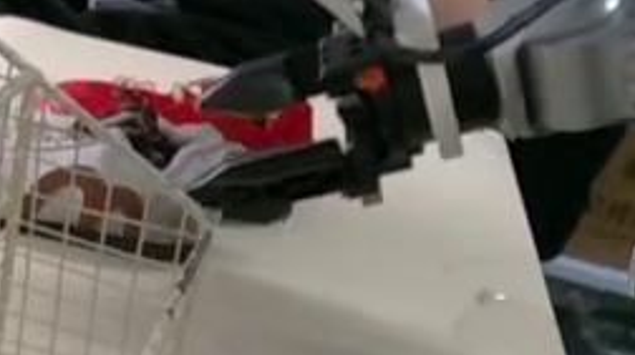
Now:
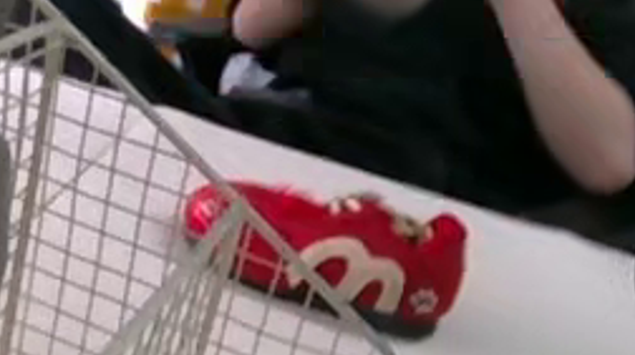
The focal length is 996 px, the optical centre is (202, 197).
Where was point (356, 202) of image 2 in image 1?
[198, 88]
